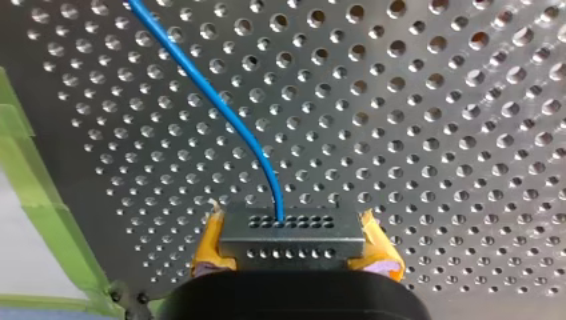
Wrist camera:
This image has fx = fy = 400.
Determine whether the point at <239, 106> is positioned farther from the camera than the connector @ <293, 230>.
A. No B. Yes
B
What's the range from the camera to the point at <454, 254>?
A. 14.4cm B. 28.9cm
B
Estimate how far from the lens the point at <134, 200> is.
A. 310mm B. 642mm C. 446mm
A
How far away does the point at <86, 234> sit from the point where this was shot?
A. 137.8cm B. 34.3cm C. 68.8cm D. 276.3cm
B
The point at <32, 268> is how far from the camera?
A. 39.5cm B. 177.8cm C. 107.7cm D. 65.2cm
A
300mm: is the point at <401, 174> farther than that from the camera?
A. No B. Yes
A
